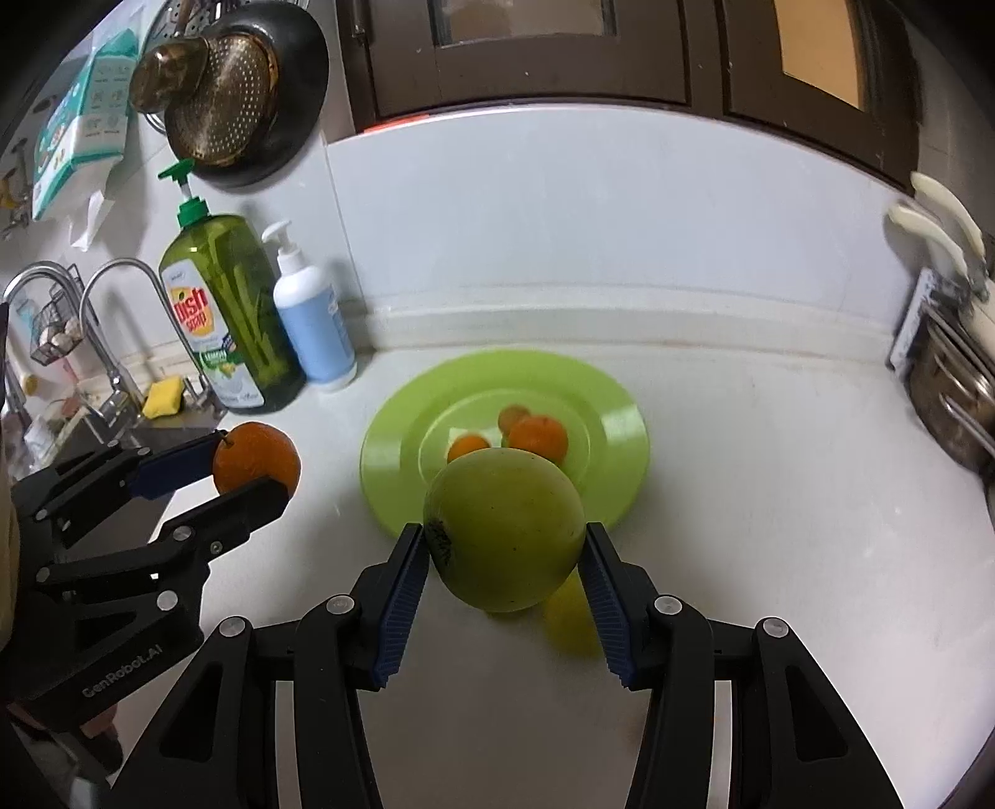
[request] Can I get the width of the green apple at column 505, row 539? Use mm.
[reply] 45
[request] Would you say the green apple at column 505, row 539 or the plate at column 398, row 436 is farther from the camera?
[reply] plate
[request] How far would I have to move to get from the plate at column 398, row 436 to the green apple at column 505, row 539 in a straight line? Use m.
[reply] 0.232
